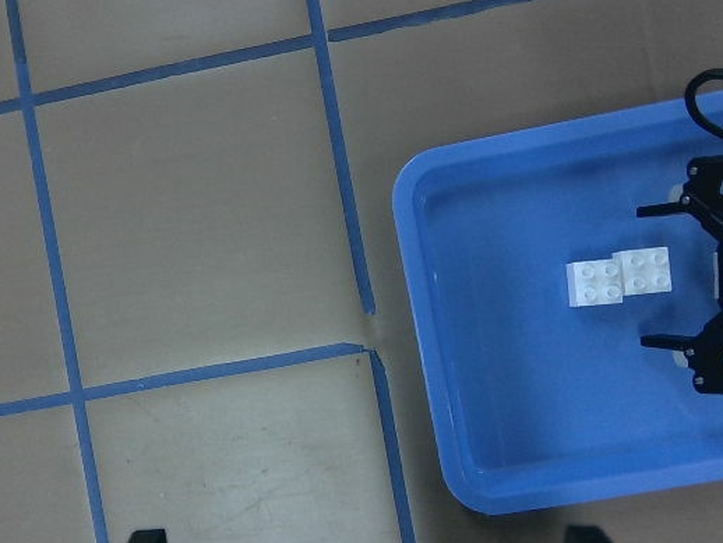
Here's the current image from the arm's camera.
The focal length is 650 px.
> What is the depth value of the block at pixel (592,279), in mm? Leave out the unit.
466
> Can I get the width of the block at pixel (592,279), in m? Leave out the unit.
0.036
